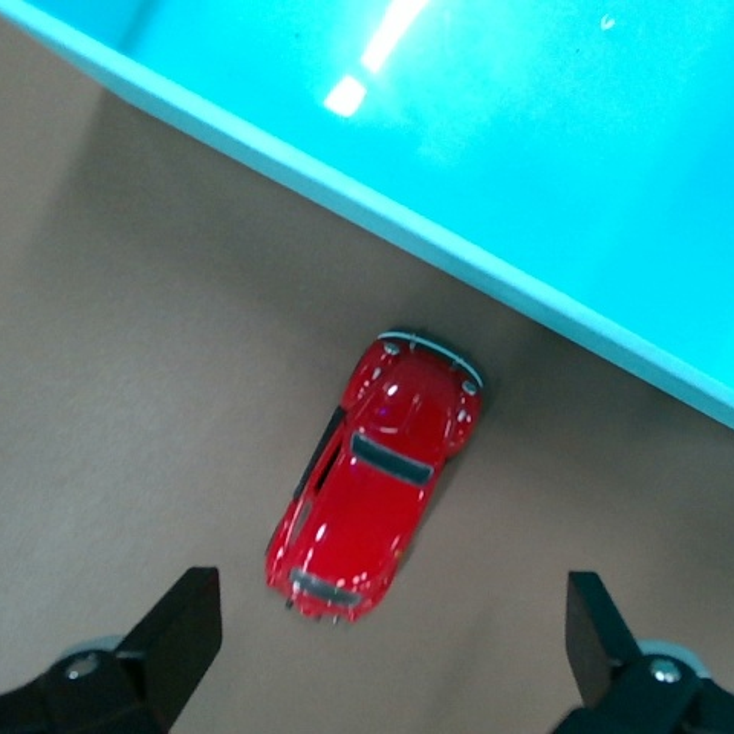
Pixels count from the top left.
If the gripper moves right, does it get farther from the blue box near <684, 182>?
No.
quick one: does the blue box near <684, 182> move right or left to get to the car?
Left.
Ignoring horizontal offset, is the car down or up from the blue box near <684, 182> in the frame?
Down.
